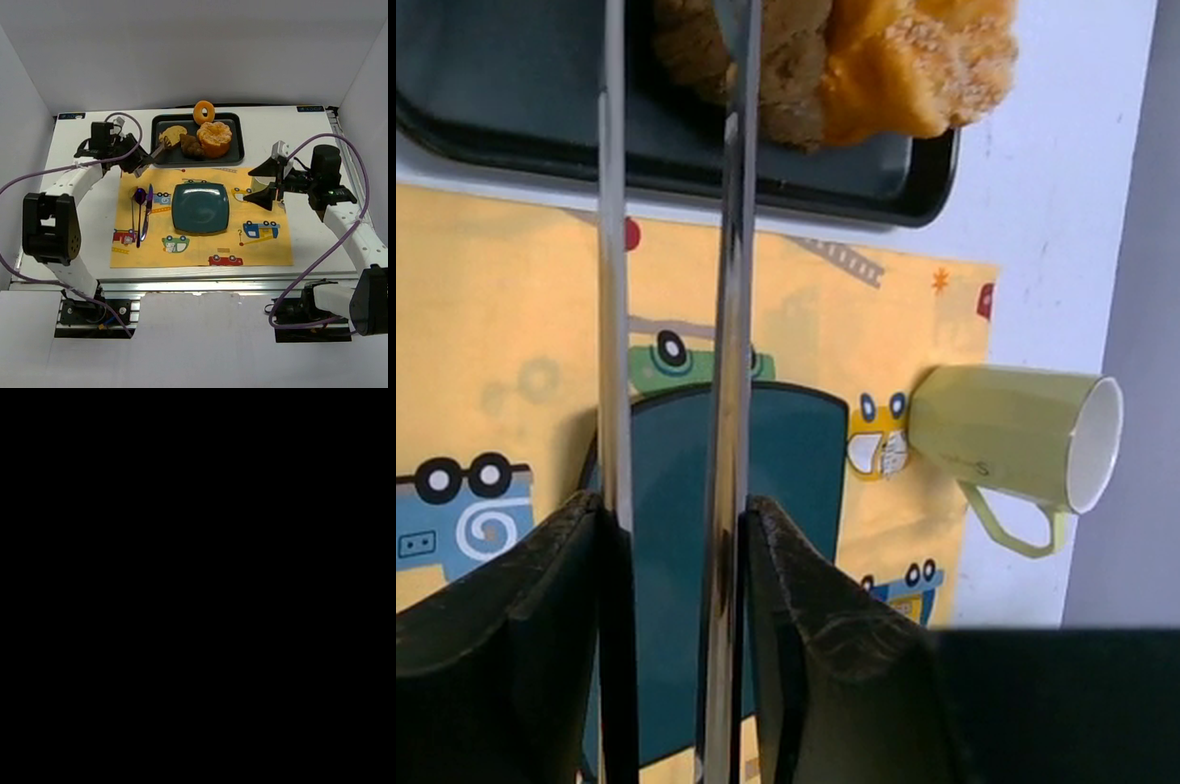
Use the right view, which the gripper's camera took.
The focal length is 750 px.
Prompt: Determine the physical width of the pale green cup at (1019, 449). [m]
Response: ~0.121 m

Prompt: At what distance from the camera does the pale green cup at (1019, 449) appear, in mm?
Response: ~433 mm

